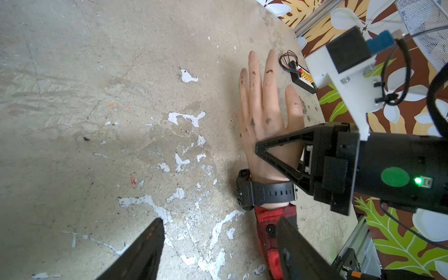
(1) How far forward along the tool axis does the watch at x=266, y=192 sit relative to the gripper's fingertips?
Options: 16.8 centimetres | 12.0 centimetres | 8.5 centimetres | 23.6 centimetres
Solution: 8.5 centimetres
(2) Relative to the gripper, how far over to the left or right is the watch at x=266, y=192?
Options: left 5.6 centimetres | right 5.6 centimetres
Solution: right 5.6 centimetres
